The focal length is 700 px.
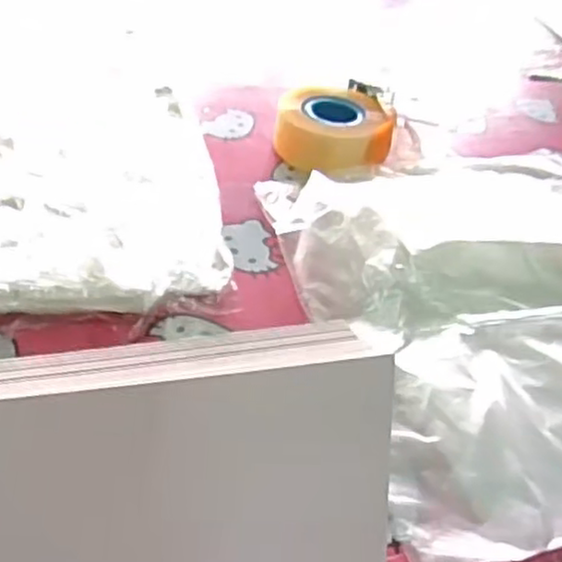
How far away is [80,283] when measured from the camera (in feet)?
1.824

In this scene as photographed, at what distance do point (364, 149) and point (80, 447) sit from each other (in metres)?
0.532

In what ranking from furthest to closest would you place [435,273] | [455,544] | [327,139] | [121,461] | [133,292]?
[327,139] > [435,273] > [133,292] > [455,544] > [121,461]

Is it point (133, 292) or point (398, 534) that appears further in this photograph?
point (133, 292)

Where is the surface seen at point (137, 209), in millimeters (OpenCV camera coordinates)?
(-132, -65, 637)

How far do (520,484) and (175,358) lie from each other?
29.0 centimetres

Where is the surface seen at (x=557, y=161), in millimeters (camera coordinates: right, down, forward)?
(331, -143, 856)

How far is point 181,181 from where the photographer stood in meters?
0.688

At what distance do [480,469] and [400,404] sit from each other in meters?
0.072

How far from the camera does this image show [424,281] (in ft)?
2.099

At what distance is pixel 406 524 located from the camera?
0.473m

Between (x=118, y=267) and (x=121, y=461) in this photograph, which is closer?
(x=121, y=461)

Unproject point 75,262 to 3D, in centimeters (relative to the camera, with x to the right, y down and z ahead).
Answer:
(-16.9, -1.5, 57.0)

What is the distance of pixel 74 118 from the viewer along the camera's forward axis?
0.739 meters

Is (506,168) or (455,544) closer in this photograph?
(455,544)

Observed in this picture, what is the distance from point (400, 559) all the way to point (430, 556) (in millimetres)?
19

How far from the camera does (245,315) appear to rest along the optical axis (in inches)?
23.35

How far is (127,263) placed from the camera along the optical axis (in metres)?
0.584

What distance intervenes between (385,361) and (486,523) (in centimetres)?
20.1

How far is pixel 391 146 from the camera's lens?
0.802 metres

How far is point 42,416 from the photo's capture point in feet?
1.046

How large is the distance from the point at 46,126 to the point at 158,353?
17.98 inches

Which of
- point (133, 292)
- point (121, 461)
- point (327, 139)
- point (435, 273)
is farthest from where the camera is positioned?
point (327, 139)
